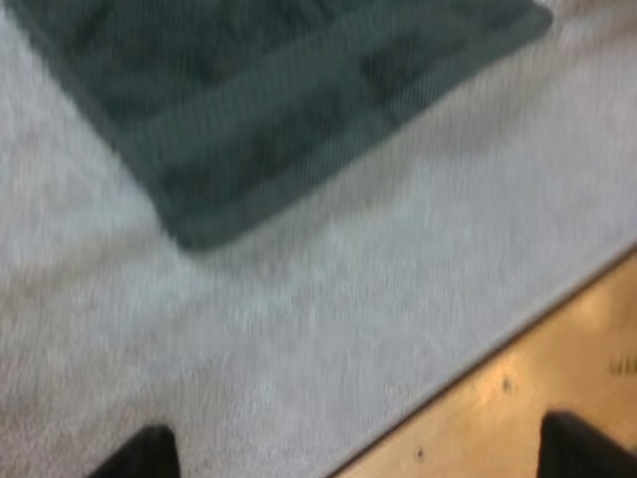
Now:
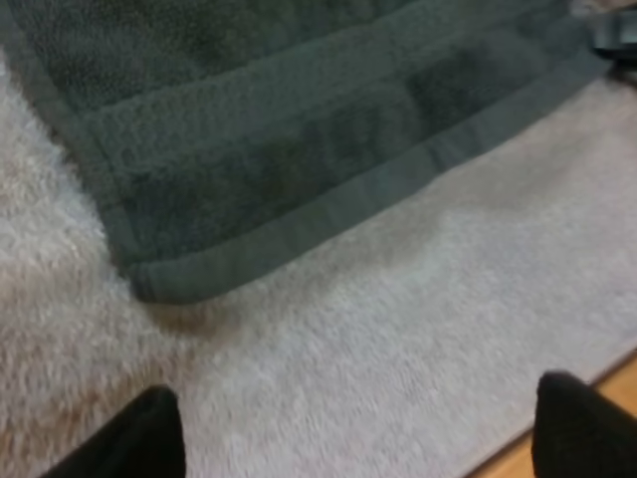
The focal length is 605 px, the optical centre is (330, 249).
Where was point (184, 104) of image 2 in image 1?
[194, 112]
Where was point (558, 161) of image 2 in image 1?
[512, 105]
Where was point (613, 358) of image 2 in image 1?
[596, 262]
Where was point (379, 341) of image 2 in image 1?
[370, 264]
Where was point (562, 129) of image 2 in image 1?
[511, 79]
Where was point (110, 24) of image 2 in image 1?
[136, 68]
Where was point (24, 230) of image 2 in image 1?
[103, 212]
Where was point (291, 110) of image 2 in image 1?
[272, 103]
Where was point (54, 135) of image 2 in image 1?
[113, 147]
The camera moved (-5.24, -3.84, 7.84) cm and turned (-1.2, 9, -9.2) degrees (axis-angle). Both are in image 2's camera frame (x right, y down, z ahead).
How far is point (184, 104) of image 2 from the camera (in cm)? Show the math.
In image 1: (194, 112)
Lens distortion: small
With the camera's turn undone = (194, 112) rotated by (1.2, -9, 9.2) degrees = (116, 63)
Disparity in x = 116 - 184 = -68 px
Pixels from centre = 116 - 330 = -214 px
Depth = (focal length · move right - pixels from centre · move ahead) / disparity = (605 · (-5.24) - (-214) · 7.84) / (-68) = (-3170.2 - (-1677.76)) / (-68) = -1492.44 / (-68) = 21.9 cm
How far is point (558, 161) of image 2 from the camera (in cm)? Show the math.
In image 1: (512, 105)
Lens distortion: small
With the camera's turn undone = (512, 105) rotated by (1.2, -9, 9.2) degrees = (434, 120)
Disparity in x = 434 - 558 = -124 px
Pixels from centre = 434 - 330 = 104 px
Depth = (focal length · move right - pixels from centre · move ahead) / disparity = (605 · (-5.24) - 104 · 7.84) / (-124) = (-3170.2 - 815.36) / (-124) = -3985.56 / (-124) = 32.1 cm
